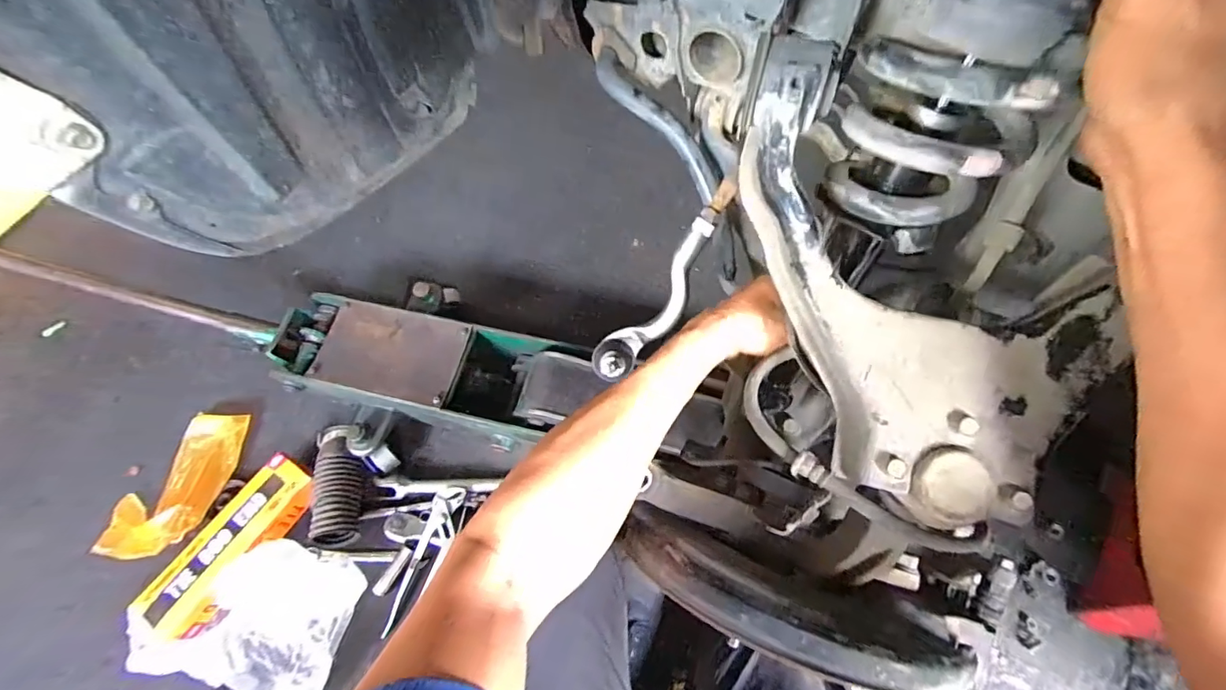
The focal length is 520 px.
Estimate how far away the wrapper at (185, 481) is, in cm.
84.6
